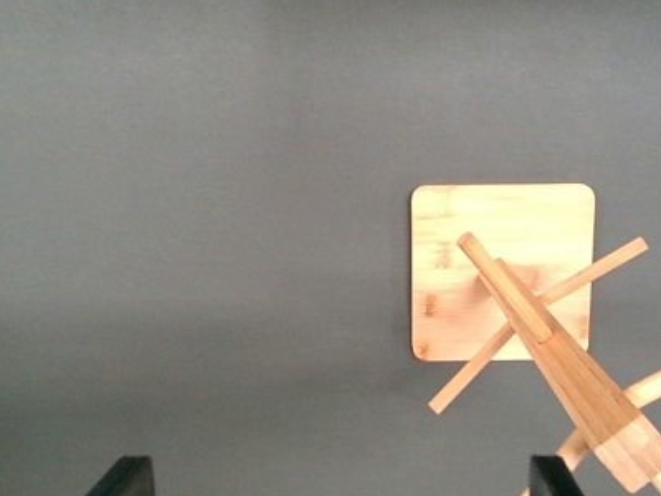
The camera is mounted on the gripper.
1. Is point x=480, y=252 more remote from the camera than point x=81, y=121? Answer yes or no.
No.
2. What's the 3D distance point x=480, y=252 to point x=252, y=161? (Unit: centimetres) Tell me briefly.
The vector from point x=480, y=252 to point x=252, y=161 has a length of 30cm.
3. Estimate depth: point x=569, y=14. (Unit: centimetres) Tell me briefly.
From the lens, point x=569, y=14 is about 53cm away.
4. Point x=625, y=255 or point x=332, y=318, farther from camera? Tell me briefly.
Comparing point x=625, y=255 with point x=332, y=318, the object at greater depth is point x=332, y=318.
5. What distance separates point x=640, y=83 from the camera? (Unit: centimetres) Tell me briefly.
From where the picture was taken, point x=640, y=83 is about 54cm away.
